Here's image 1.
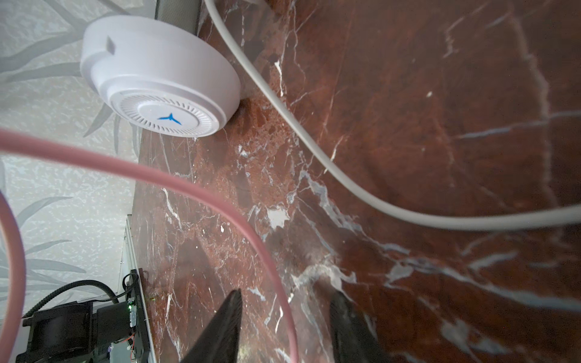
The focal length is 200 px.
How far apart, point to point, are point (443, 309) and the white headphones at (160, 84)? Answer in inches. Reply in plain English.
Estimated: 6.6 in.
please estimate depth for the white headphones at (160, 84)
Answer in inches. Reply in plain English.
The white headphones at (160, 84) sits about 4.7 in away.
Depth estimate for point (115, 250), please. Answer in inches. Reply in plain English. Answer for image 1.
The camera is 26.0 in from point (115, 250).
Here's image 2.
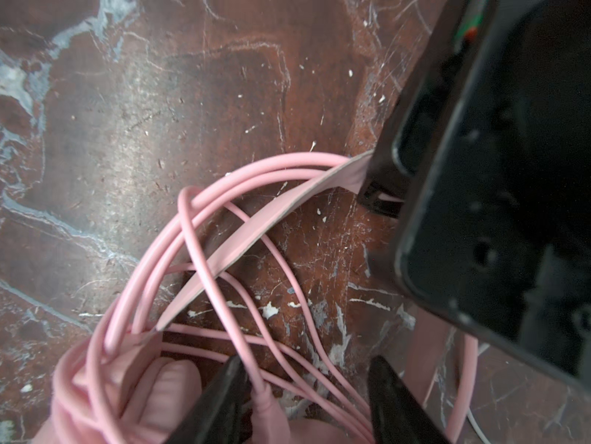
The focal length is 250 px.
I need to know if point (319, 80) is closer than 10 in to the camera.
Yes.
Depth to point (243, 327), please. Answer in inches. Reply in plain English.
6.3 in or so.
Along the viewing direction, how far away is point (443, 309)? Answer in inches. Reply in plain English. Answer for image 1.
The camera is 2.9 in from point (443, 309).
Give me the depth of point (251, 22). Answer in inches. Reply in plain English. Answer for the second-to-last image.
I'd say 6.8 in.
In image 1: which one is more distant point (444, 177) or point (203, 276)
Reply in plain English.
Point (203, 276).
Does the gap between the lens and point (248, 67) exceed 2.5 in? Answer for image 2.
Yes.
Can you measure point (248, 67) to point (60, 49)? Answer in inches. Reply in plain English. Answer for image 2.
Best guess: 3.7 in.
